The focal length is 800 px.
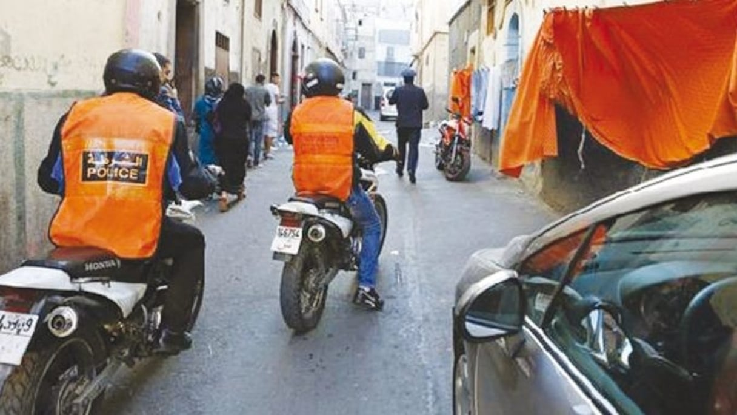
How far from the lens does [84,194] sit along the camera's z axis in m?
3.40

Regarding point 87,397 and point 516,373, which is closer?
point 516,373

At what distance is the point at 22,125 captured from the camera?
229 inches

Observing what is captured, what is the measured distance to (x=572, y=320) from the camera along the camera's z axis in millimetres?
2072

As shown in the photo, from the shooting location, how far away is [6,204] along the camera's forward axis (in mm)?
5633

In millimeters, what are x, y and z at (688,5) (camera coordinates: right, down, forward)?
(2203, -1386, 5508)

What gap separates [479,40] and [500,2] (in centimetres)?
320

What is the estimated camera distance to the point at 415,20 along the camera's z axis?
5181cm

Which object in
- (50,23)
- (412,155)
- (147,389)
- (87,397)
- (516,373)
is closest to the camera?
(516,373)

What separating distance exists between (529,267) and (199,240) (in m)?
1.97

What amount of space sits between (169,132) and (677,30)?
3.87 meters

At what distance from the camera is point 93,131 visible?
3.39 meters

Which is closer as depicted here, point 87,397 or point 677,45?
point 87,397

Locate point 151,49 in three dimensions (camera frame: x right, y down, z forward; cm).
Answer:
(-254, -185, 938)

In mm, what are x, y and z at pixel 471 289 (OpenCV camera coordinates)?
(280, 223, 2174)

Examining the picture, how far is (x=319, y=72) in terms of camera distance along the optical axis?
5.12m

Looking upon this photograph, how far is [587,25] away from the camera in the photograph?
6465mm

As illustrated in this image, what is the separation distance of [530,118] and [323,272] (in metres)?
2.86

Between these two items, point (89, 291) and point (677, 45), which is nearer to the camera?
point (89, 291)

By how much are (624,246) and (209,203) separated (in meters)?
8.46

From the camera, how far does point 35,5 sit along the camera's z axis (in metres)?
5.92

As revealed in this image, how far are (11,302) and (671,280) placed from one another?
2296 millimetres

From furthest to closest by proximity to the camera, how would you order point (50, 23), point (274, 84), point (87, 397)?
1. point (274, 84)
2. point (50, 23)
3. point (87, 397)
